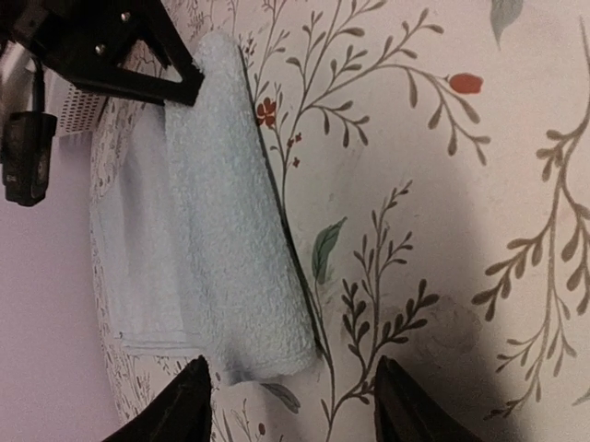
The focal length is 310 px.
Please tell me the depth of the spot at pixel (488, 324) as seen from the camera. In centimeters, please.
7.2 centimetres
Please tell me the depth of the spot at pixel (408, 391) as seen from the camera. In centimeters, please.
7.0 centimetres
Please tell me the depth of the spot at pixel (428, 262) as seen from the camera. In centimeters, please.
8.7 centimetres
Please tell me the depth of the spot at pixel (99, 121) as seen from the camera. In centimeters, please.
50.5 centimetres
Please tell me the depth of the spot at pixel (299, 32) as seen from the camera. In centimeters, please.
12.9 centimetres
